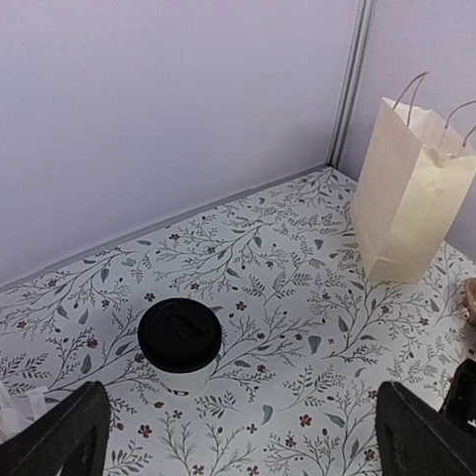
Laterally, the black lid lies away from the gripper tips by 65mm to the left.
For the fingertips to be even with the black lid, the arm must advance 195mm.
